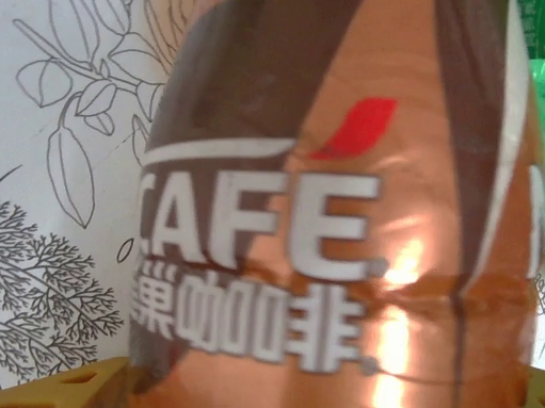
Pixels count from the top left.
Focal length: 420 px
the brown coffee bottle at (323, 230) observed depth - 5.4 centimeters.
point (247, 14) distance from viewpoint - 6.2 centimeters.
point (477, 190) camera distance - 5.6 centimeters.
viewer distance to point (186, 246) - 6.0 centimeters.
